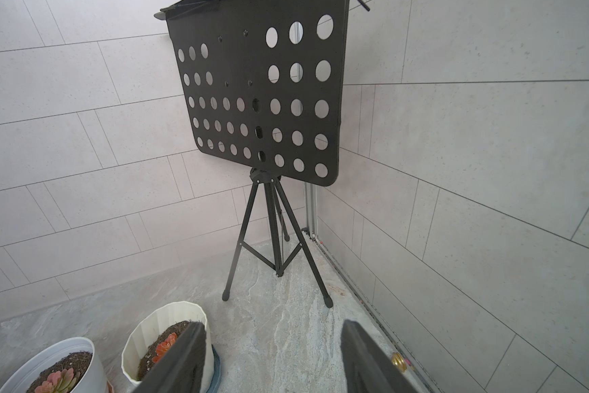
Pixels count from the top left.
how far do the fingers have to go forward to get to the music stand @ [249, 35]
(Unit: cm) 36.2 cm
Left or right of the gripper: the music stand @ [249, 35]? left
